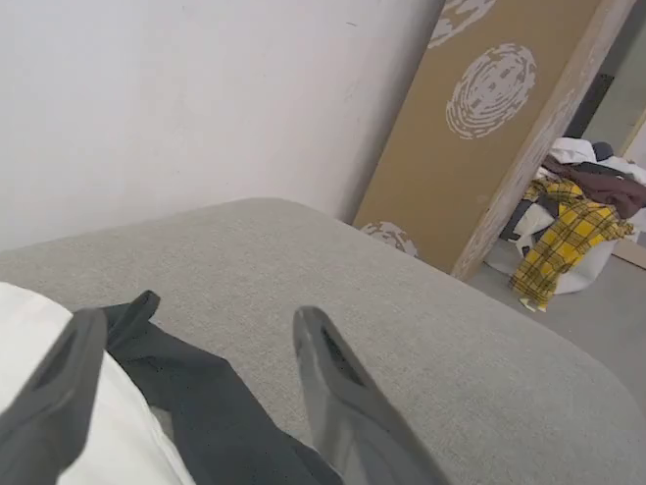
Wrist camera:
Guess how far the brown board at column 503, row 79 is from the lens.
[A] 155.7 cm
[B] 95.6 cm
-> B
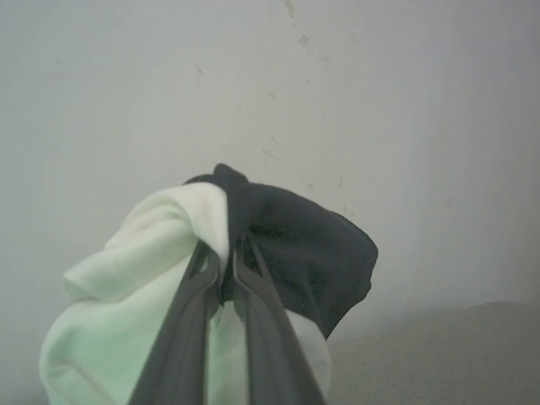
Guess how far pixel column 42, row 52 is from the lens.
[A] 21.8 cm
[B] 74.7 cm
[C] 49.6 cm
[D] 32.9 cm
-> D
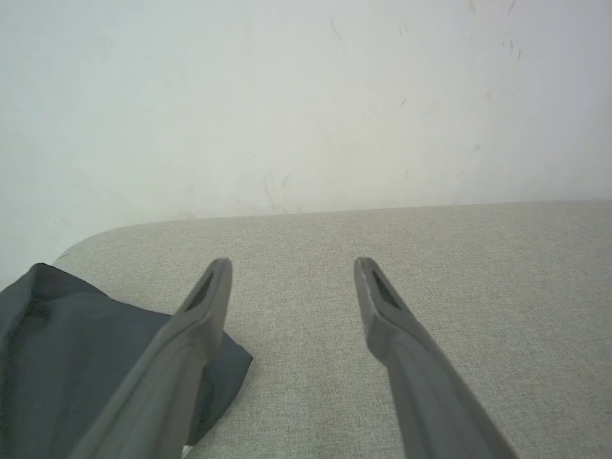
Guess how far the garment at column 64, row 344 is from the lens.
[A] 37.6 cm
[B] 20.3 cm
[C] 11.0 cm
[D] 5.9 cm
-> B
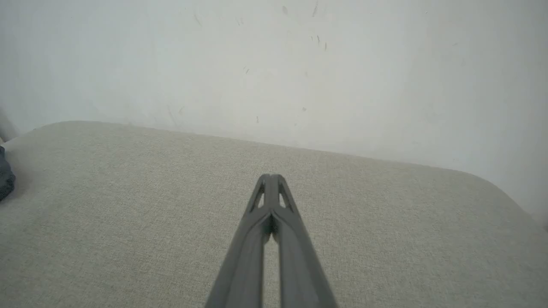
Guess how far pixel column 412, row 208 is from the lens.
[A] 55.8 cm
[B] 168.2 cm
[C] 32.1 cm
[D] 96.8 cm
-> C
